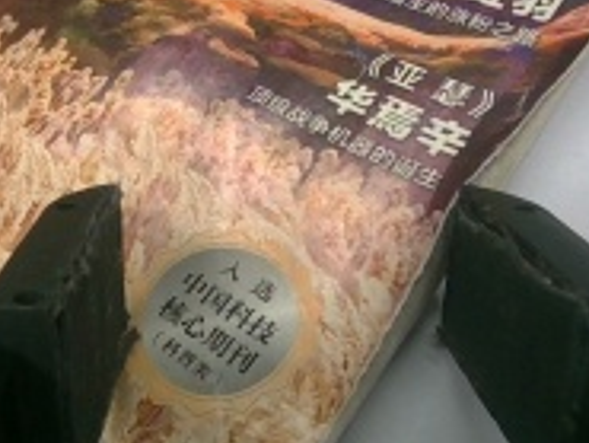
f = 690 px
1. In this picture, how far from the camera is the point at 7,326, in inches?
About 2.5 in.
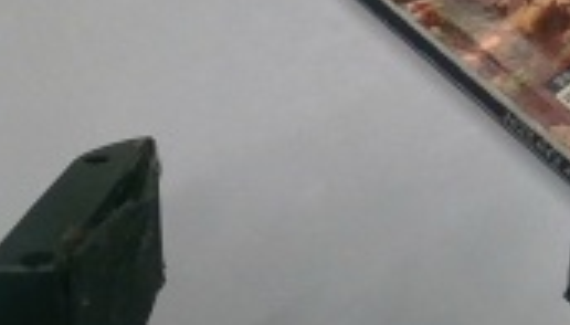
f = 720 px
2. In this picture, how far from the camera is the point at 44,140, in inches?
About 5.7 in.
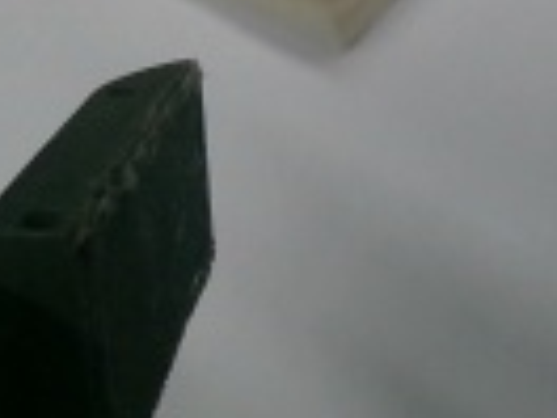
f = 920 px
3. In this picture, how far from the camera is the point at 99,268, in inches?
About 2.9 in.
